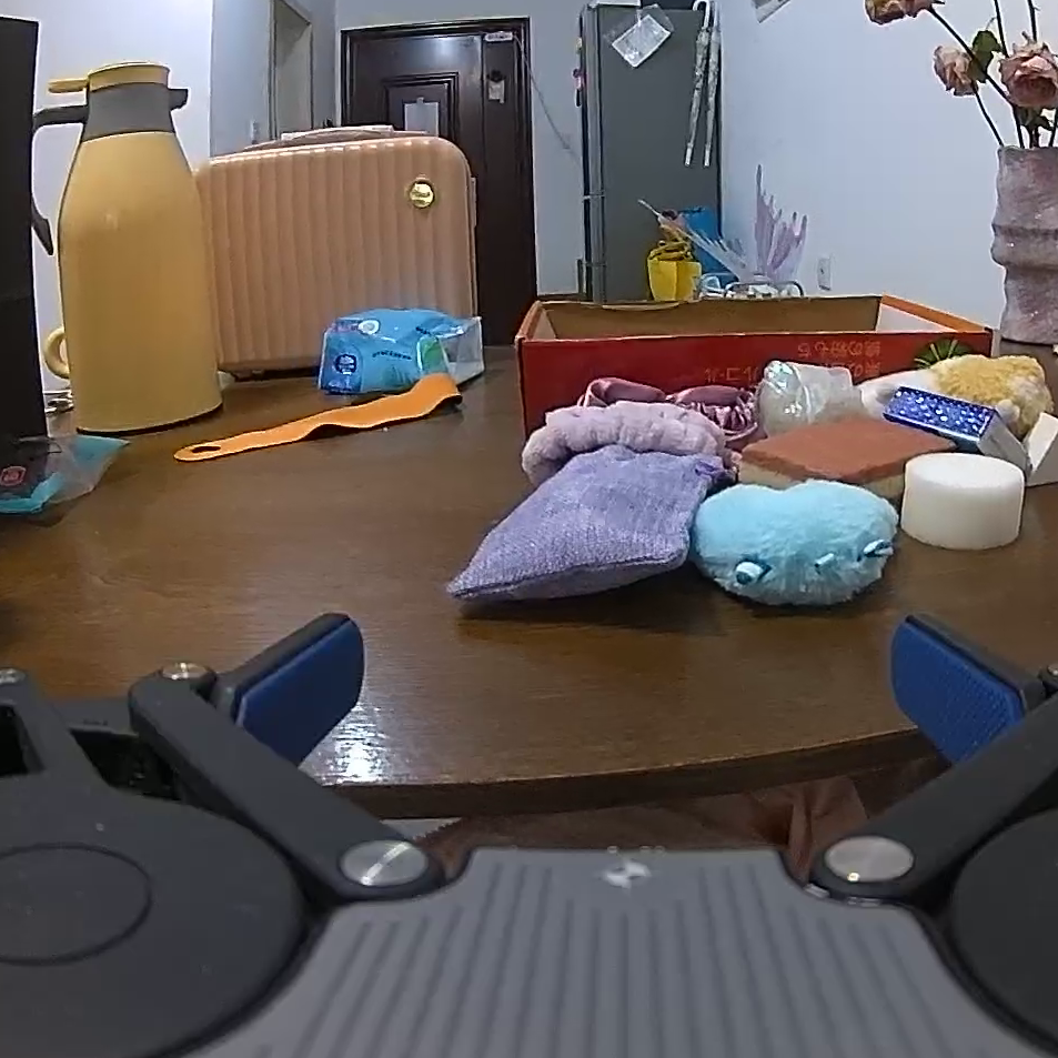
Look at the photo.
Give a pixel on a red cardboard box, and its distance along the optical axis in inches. (634, 354), 21.1 inches
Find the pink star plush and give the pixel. I can't spot any pink star plush.
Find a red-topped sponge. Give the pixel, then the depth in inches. (835, 447), 16.6 inches
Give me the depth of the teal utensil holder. I can't answer that: there isn't a teal utensil holder in the photo.
